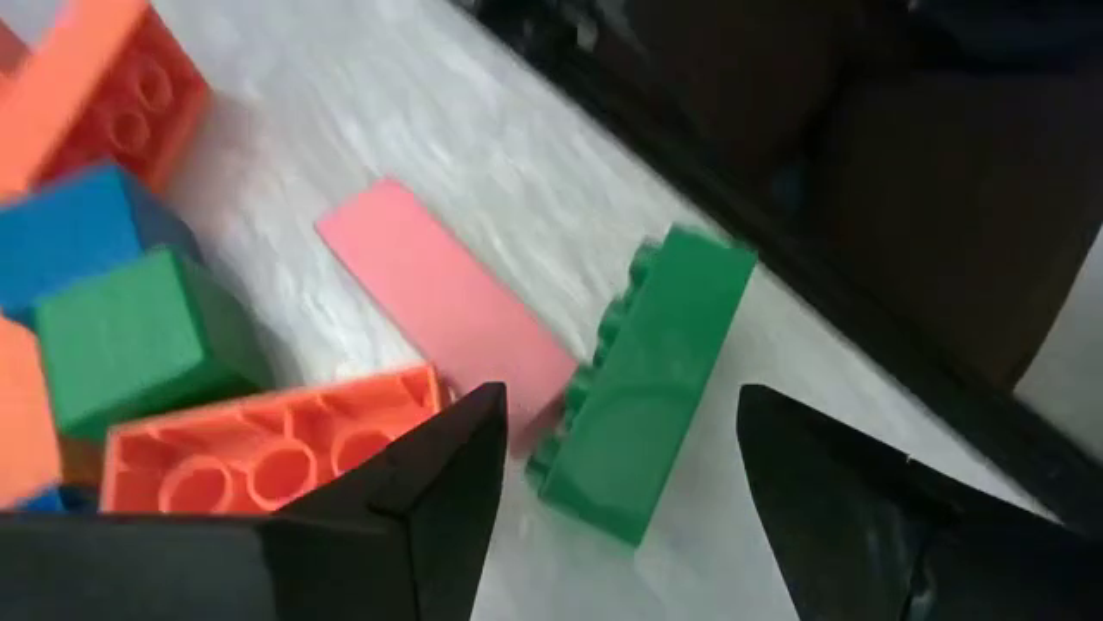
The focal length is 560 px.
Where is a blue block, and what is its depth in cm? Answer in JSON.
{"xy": [87, 225], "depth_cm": 12.3}
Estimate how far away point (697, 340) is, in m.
0.12
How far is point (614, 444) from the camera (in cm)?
10.9
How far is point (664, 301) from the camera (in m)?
0.12
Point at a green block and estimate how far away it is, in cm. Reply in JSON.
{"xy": [598, 466], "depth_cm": 10.8}
